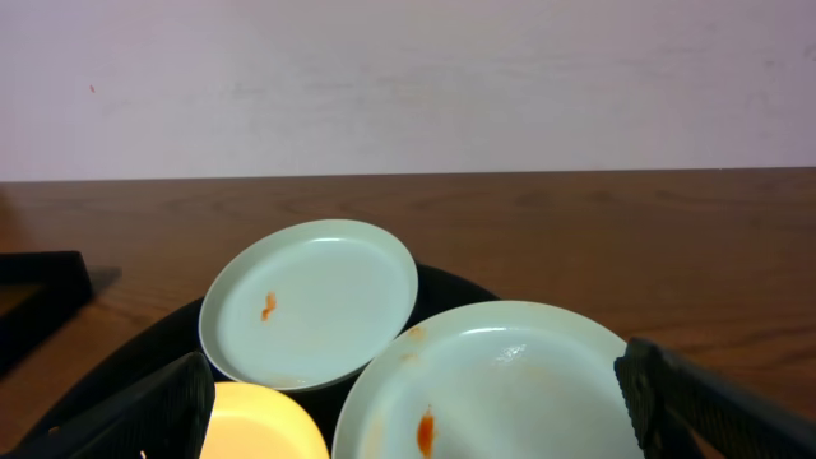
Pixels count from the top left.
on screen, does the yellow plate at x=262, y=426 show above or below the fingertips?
Below.
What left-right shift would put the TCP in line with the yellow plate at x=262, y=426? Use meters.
0.095 meters left.
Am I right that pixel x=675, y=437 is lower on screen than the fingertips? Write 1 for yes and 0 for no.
1.
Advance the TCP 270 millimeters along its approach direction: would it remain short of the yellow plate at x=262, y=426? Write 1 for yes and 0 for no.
0
